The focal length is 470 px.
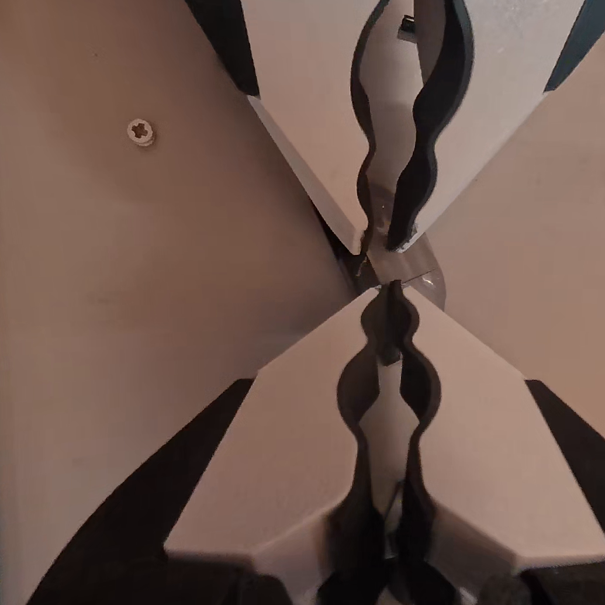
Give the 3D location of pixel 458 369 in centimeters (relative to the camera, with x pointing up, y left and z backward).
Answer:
(-1.4, -3.3, -9.2)

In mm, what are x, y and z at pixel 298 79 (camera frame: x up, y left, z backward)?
(42, -1, -96)

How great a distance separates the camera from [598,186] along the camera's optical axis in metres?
0.169

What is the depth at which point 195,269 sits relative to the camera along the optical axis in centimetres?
16.7

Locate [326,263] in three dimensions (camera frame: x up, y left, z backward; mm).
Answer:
(12, -11, -167)

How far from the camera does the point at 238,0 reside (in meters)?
0.086

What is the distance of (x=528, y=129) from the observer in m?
0.171

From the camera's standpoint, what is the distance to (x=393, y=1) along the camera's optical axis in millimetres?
174

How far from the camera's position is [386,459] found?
6.33 inches

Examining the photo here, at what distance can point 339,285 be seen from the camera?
0.546 feet

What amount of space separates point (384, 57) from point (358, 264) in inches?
3.01

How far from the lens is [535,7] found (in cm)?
8.4

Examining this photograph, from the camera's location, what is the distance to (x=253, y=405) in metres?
0.089

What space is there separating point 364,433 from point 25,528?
10.8cm
